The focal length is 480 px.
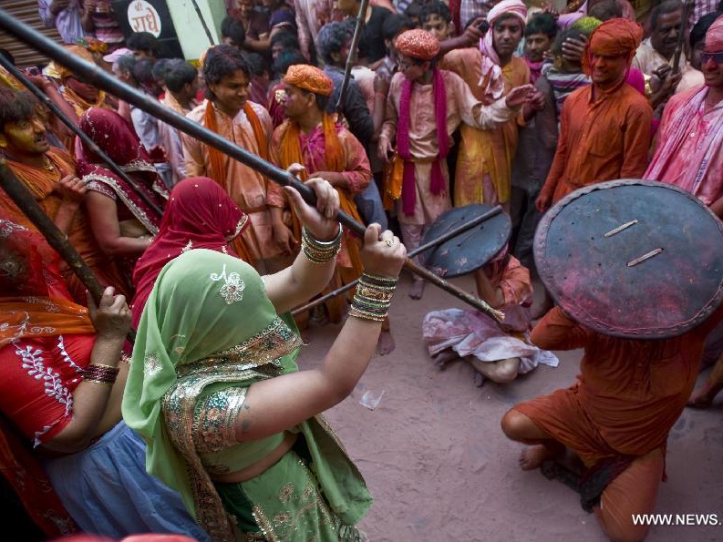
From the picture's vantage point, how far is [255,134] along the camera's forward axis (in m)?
4.08

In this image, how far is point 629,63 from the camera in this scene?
3.42 m

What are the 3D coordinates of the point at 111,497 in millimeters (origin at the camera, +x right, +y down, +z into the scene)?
(-1004, 913, 1918)

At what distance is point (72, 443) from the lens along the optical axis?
1.76m

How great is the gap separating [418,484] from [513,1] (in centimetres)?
441

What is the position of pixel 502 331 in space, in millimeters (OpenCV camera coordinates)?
(1166, 496, 3932)

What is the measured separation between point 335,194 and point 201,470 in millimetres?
929

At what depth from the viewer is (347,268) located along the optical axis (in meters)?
4.41

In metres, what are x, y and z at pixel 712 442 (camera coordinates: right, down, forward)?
(2.24, 1.10, 3.04)

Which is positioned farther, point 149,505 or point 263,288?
point 149,505

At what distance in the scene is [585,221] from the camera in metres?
2.15

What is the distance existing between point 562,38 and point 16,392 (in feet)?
14.4

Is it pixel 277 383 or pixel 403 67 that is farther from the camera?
pixel 403 67

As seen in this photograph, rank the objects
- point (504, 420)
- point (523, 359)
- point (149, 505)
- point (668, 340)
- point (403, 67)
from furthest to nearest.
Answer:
point (403, 67)
point (523, 359)
point (504, 420)
point (668, 340)
point (149, 505)

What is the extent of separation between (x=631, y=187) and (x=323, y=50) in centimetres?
373

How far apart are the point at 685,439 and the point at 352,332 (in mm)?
2921

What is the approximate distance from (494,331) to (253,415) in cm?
297

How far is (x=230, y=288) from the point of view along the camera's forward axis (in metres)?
1.33

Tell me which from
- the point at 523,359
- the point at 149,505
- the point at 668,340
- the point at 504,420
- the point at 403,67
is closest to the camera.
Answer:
the point at 149,505

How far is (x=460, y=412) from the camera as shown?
3.62 metres

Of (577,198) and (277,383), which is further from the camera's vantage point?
(577,198)

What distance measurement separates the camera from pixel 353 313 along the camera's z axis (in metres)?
1.33

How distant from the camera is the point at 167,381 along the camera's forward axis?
1.31 m
